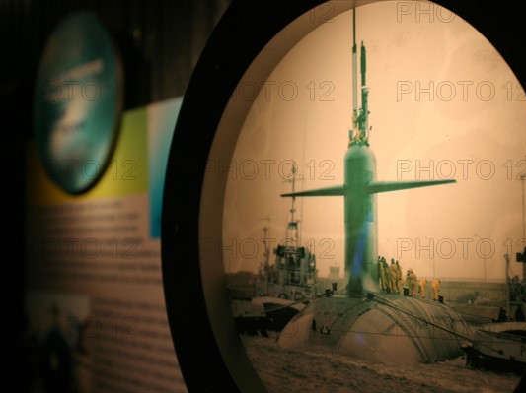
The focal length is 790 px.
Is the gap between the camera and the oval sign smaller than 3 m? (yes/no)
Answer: yes
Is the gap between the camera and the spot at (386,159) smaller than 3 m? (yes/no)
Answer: yes
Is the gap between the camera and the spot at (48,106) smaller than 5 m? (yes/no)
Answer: yes
